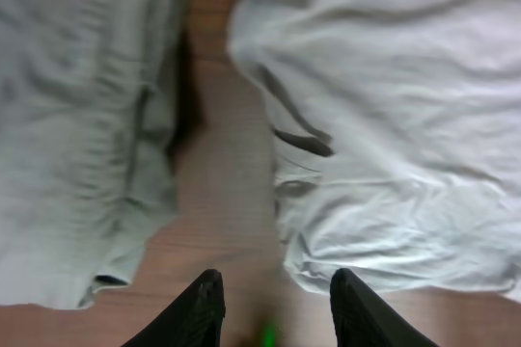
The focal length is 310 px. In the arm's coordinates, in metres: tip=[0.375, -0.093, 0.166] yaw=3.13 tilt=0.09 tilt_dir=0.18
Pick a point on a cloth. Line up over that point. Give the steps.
Cloth: pixel (69, 187)
Where the gripper would land: (296, 115)
Gap right in the picture ~ -0.119 m
Gap up in the picture ~ -0.011 m
Picture right, in the arm's axes = (cos(yaw), sin(yaw)) = (cos(3.13), sin(3.13)) = (-1.000, 0.012)
Picture up, in the arm's axes = (-sin(yaw), cos(yaw)) = (-0.012, -1.000)
Move = gap right * picture right + gap up * picture up = -0.119 * (-1.000, 0.012) + (-0.011) * (-0.012, -1.000) = (0.119, 0.010) m
Goal = tip + move = (0.375, -0.093) + (0.119, 0.010) = (0.494, -0.083) m
Length of the move = sqrt(0.119**2 + 0.010**2) = 0.119 m
Lined up before moving (within 0.02 m)? 0.119 >= 0.02, so no
